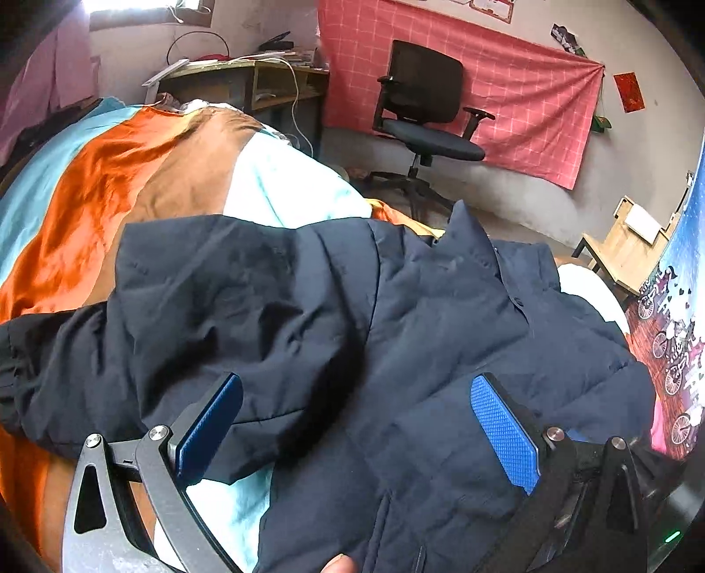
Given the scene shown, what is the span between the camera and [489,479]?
0.146 m

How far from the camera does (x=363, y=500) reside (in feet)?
0.439

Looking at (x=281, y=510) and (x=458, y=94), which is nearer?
(x=281, y=510)

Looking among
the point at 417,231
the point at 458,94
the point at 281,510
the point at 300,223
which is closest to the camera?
the point at 281,510

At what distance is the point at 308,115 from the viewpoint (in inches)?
52.95

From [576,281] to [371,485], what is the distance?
52.0 cm

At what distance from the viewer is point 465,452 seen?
0.529 ft

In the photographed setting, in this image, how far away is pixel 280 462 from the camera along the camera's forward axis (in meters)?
0.150

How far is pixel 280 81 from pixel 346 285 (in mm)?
894

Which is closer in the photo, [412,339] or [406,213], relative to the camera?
[412,339]

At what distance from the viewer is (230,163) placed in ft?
0.956

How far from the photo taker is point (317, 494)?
13.3 cm

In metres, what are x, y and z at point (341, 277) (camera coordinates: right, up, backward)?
(-0.010, 0.018, -0.229)

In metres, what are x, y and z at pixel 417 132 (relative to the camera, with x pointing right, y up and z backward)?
(0.285, 0.744, -1.027)

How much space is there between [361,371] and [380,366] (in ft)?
0.051

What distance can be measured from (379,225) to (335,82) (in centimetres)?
143.9

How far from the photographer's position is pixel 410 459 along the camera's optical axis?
0.158 metres

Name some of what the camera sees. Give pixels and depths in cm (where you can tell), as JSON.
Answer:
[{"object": "cluttered desk", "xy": [247, 79], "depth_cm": 47.8}, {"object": "small wooden table", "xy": [626, 247]}, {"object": "pink checked cloth", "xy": [529, 97], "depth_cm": 105.5}, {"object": "black office chair", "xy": [423, 110], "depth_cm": 116.7}, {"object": "large dark navy padded jacket", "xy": [335, 335], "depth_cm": 17.4}]
